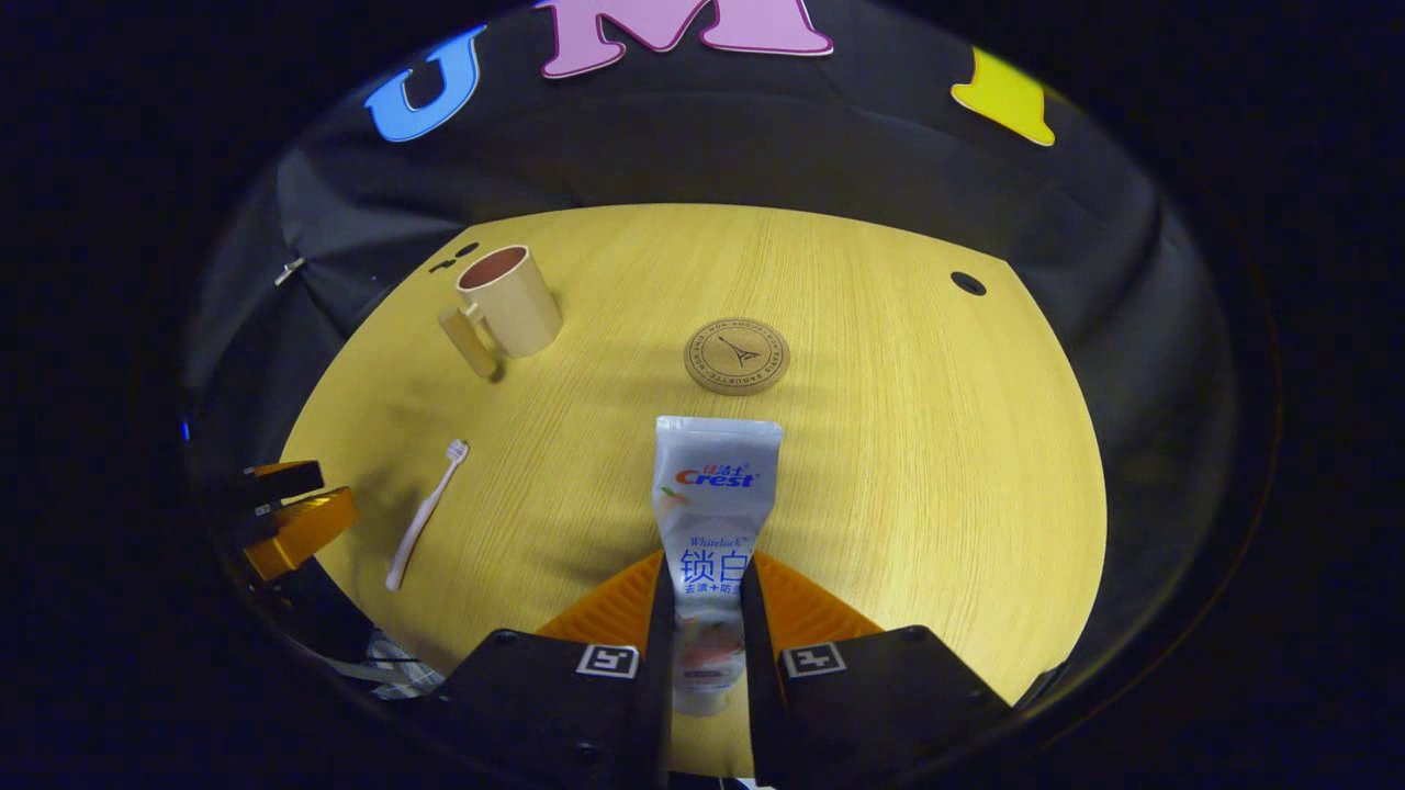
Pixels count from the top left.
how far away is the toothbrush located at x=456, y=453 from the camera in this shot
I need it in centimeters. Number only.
25.0
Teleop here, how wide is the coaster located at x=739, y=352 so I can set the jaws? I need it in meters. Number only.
0.092
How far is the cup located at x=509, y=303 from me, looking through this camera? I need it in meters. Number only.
0.261
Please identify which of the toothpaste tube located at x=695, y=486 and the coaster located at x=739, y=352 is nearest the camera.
toothpaste tube
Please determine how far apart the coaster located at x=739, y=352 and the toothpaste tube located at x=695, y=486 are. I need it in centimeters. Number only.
20.0
